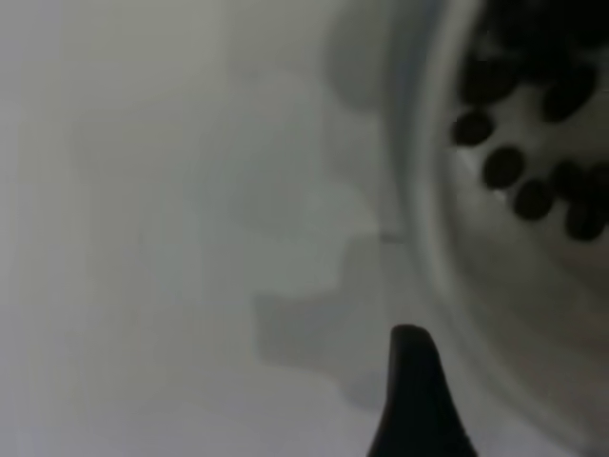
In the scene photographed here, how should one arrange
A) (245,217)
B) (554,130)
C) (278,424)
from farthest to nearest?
(278,424) → (245,217) → (554,130)

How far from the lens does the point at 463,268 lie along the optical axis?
16.6 cm

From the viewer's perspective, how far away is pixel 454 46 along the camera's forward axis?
0.485ft

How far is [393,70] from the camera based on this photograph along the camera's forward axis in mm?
152

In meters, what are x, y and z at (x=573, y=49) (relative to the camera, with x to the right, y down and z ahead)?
(0.065, -0.046, 0.146)

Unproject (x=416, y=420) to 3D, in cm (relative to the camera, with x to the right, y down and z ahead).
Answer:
(1.7, 2.9, 9.2)

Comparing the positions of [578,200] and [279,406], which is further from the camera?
[279,406]

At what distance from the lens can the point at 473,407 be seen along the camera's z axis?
0.179 m

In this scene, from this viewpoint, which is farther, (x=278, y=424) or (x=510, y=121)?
(x=278, y=424)

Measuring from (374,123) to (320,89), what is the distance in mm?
17

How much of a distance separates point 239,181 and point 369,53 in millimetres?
51

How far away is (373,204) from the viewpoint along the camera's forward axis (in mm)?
164

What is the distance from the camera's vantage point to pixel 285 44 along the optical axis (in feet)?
0.509

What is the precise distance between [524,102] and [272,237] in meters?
0.078

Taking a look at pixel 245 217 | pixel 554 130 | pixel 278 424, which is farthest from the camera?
pixel 278 424

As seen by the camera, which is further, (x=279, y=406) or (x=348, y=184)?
(x=279, y=406)

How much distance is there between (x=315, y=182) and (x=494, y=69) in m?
0.055

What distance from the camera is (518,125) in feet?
0.504

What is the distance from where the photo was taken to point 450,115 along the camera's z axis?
15.4 cm

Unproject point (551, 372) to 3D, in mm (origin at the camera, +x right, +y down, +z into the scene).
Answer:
(69, 40, 170)

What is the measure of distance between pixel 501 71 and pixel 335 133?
0.045 meters

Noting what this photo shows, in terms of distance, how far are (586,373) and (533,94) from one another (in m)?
0.080

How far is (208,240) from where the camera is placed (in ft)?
0.586
